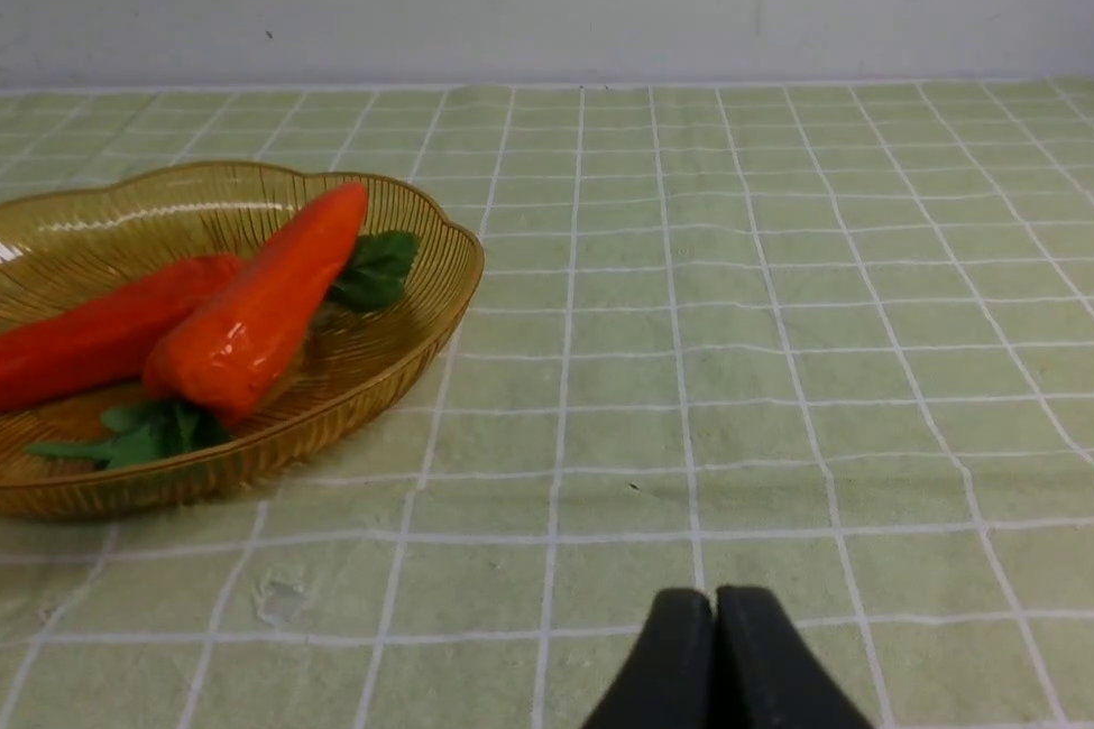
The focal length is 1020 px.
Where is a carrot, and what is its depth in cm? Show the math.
Location: (79, 351)
Opposite edges: (79, 306), (110, 382)
Apparent size = sqrt((110 - 79)^2 + (382 - 306)^2) = 82 px
True size: about 3.3 cm
Distance from the camera = focal length * true size / apparent size = 1020 * 3.3 / 82 = 41.0 cm
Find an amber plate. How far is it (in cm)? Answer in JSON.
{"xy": [38, 254], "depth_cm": 46.6}
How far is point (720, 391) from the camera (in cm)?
42.6
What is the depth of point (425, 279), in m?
0.457
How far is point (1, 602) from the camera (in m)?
0.319
